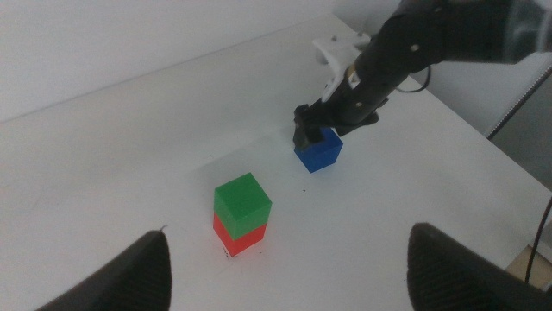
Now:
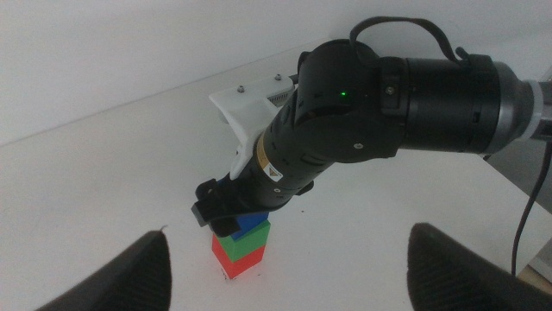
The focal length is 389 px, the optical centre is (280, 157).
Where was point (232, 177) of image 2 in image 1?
moved
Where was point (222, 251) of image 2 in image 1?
[223, 230]
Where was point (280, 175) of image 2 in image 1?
moved
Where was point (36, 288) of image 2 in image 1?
[38, 264]
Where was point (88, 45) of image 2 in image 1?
[86, 19]
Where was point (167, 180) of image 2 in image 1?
[168, 159]
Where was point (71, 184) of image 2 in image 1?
[71, 162]
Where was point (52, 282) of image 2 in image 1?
[53, 258]
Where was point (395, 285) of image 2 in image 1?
[397, 264]
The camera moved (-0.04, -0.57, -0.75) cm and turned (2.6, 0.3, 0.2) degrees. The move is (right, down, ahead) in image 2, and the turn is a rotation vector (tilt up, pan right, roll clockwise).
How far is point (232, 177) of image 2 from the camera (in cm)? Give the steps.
Same point in image 1: it moved, so can't triangulate
Depth ≈ 35.9 cm
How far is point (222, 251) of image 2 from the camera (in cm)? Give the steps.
Same point in image 1: (223, 230)
Lens distortion: small
With the camera's turn undone = (223, 230) rotated by (-2.6, -0.3, -0.2) degrees = (221, 249)
Shift in y = 249 - 251 = -2 px, too small to triangulate
Depth ≈ 49.9 cm
